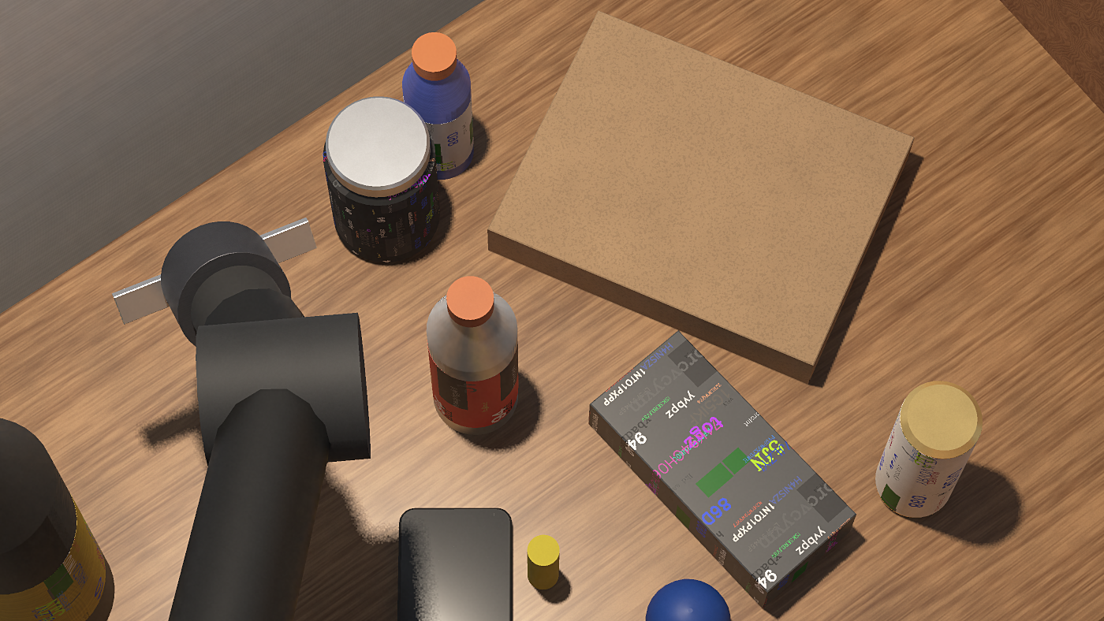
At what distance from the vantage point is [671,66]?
182.6 centimetres

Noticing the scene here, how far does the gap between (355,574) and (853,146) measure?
46.4cm

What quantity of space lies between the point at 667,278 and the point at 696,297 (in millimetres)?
24

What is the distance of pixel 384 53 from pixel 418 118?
39.2cm

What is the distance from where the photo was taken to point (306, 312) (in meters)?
1.793

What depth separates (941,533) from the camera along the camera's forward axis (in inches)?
68.32

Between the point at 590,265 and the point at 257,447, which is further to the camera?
the point at 590,265

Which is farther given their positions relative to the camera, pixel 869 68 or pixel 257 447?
pixel 869 68

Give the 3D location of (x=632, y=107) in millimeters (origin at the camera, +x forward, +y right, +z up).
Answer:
(1813, 58, 145)

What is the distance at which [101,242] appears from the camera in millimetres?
2038

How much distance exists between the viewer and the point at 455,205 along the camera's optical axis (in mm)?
1825

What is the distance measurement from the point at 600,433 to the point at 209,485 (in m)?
0.429

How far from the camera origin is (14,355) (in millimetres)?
1779

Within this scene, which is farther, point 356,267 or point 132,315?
point 356,267

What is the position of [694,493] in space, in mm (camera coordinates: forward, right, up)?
(1701, 95, -123)

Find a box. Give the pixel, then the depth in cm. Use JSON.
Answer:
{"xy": [700, 195], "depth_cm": 178.8}

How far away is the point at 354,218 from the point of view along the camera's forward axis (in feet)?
5.716

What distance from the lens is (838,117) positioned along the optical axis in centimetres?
181.2
